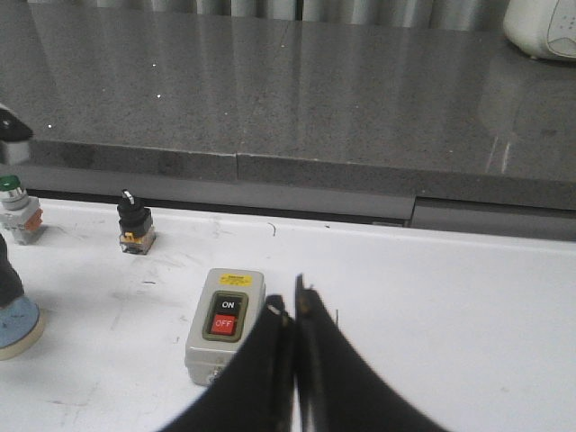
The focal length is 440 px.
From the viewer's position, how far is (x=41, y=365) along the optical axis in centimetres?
39.8

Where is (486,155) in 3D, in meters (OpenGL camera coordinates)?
(0.245, 0.061, -0.543)

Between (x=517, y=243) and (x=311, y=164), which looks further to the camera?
(x=517, y=243)

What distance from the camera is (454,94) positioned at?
69.8 cm

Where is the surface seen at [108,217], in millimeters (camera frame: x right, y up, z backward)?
(-226, -15, -570)

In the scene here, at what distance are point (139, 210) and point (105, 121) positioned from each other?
16.3 cm

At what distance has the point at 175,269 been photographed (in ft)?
1.640

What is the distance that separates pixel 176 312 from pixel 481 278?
338mm

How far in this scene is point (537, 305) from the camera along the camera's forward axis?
47.6cm

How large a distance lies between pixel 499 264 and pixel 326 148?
245 mm

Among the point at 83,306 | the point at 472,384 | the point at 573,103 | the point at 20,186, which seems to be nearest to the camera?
the point at 472,384

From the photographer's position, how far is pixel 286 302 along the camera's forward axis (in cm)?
10.2

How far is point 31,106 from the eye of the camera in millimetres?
609

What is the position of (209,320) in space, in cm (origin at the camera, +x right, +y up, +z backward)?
(-6.5, -9.9, -38.0)

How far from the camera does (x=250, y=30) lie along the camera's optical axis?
947 millimetres

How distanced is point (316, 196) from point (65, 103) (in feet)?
1.225

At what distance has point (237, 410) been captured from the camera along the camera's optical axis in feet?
0.210

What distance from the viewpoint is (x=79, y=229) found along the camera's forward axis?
0.548 meters

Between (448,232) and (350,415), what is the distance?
0.545 meters

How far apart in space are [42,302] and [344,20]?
2.855 ft

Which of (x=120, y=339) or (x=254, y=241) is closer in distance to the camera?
(x=120, y=339)

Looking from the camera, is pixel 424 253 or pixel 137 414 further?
pixel 424 253

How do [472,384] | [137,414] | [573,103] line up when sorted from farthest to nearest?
[573,103], [472,384], [137,414]
